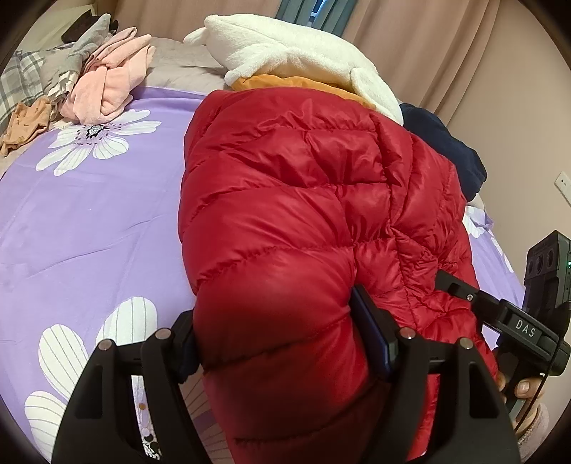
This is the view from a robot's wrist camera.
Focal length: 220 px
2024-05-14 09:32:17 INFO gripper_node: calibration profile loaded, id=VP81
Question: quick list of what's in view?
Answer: red puffer, flowered sheet, white fleece, folded clothes, curtains, black gripper parts

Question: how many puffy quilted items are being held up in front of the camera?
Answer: Just one is being held up.

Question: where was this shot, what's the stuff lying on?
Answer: a bed with a patterned sheet

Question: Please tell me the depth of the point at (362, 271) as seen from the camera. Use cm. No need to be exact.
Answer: 12cm.

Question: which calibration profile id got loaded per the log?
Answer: The loaded calibration profile id is VP81.

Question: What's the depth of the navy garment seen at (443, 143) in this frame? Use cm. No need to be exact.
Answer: 41cm.

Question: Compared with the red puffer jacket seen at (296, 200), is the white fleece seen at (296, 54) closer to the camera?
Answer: No.

